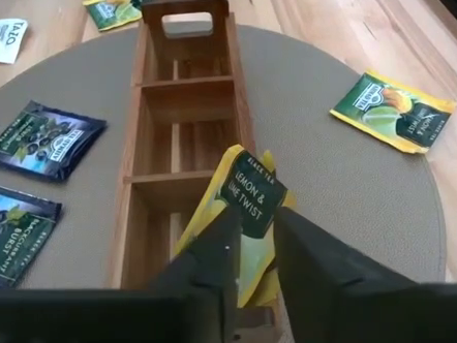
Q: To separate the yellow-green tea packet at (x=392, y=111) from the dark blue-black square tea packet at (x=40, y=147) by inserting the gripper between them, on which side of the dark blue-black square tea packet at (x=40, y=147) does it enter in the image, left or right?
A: Right
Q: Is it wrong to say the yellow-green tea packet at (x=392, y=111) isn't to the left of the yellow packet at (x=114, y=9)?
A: No
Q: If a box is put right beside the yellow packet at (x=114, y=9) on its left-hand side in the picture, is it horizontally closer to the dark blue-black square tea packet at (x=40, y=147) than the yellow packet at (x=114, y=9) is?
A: Yes
